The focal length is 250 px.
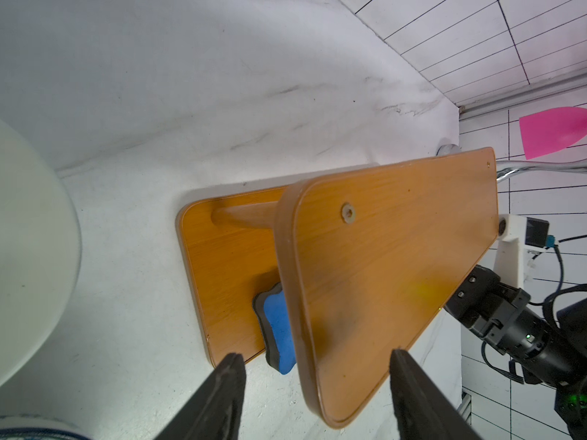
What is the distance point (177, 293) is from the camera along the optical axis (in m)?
0.19

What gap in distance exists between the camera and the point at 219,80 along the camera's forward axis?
0.21 meters

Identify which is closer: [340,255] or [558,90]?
[340,255]

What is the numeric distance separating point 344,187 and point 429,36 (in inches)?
17.77

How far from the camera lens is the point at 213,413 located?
7.0 centimetres

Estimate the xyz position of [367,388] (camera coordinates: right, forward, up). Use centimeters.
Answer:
(3.3, 10.8, -7.1)

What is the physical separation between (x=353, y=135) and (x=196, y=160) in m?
0.22

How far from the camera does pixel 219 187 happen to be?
215 mm

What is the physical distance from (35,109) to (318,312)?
187mm

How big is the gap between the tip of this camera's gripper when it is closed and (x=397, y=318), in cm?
5.7

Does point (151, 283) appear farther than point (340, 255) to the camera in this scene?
Yes

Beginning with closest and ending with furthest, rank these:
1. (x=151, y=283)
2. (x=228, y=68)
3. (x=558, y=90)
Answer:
(x=151, y=283), (x=228, y=68), (x=558, y=90)

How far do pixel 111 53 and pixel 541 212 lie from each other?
0.78 meters

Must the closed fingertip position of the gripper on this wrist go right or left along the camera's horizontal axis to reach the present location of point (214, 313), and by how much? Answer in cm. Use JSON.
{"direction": "left", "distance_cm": 6.9}

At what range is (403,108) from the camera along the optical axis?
42.6 cm

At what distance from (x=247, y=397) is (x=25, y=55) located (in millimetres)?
273

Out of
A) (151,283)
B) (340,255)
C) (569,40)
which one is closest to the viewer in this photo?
(340,255)

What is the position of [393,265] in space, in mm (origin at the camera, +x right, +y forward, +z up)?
(52, 123, -22)

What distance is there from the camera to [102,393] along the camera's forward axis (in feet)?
0.54

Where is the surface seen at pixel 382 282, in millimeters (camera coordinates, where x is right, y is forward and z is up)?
(44, 117, -28)

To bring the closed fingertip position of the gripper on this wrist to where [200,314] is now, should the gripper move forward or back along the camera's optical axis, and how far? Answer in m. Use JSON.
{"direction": "forward", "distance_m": 0.101}

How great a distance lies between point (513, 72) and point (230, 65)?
585mm

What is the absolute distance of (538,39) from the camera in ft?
1.30

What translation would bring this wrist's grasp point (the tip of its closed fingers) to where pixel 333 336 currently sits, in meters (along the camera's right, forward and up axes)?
(0.010, 0.001, 0.008)

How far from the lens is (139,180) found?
179mm

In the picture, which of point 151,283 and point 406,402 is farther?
point 151,283

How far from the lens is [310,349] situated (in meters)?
0.09
